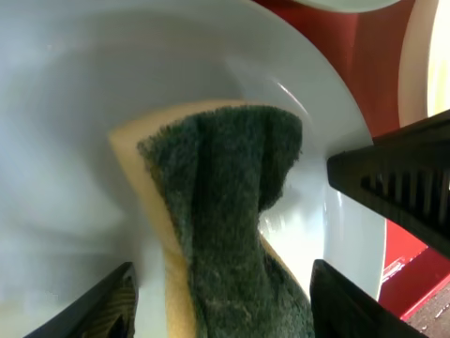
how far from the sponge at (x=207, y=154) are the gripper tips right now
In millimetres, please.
Close to 40 millimetres.
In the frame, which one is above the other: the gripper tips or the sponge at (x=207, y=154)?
In the frame, the sponge at (x=207, y=154) is above the gripper tips.
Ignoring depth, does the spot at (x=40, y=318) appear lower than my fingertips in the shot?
Yes.
